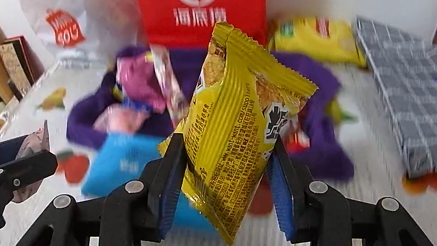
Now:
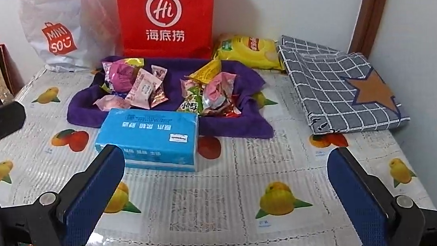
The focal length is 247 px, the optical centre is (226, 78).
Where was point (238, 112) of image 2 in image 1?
[304, 140]
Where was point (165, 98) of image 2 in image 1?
hidden
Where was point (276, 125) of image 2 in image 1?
[357, 158]
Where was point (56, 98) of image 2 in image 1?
[61, 103]
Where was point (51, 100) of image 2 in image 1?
[56, 106]
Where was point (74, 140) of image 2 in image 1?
[71, 167]
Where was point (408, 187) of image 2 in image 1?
out of view
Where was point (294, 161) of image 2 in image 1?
hidden
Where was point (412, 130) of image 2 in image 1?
out of view
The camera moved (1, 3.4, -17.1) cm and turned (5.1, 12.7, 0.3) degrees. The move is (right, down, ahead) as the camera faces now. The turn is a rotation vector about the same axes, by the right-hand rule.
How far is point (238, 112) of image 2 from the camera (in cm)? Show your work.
In image 1: (304, 140)
Lens distortion: too large to triangulate
Depth by eye ≈ 44.1 cm
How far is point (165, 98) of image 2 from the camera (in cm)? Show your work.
In image 1: hidden, so can't triangulate
Depth by eye ≈ 48.4 cm
